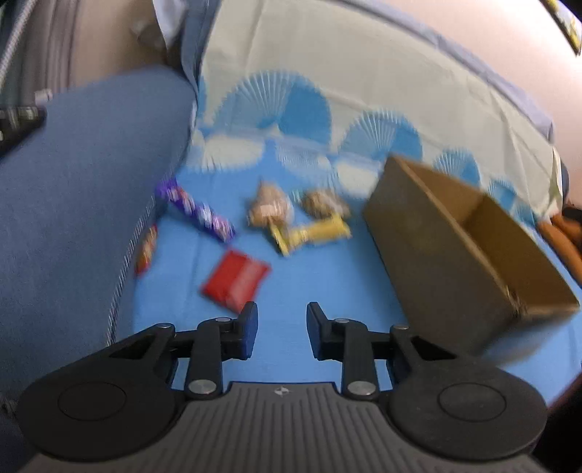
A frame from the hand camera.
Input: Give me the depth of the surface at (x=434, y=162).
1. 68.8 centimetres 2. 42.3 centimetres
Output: 1.
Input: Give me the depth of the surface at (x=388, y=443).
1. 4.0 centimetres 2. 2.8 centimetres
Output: 1.
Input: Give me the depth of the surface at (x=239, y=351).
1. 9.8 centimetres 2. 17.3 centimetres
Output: 1.
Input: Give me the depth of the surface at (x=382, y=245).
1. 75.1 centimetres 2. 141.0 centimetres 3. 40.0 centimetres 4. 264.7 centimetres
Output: 3.
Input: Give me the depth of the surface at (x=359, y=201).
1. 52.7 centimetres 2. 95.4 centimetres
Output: 1.
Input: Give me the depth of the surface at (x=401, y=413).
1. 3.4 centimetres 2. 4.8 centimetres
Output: 2.
